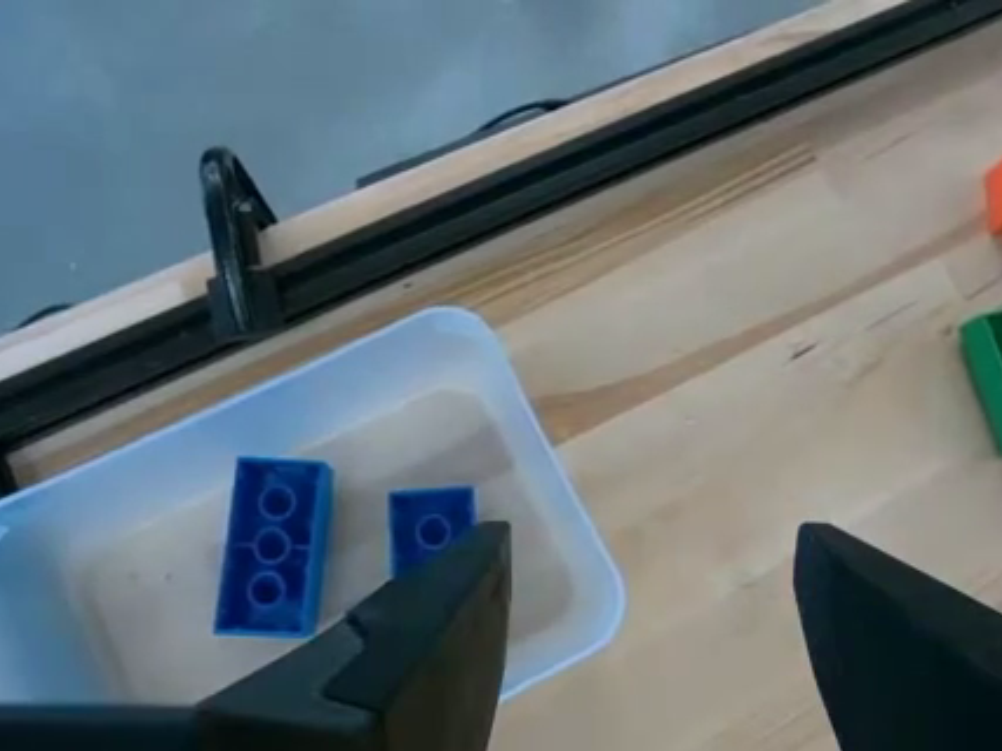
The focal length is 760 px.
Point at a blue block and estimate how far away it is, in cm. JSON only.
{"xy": [280, 489], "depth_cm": 28.5}
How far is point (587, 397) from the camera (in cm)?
32.8
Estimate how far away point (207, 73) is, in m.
1.245
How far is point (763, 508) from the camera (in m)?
0.329
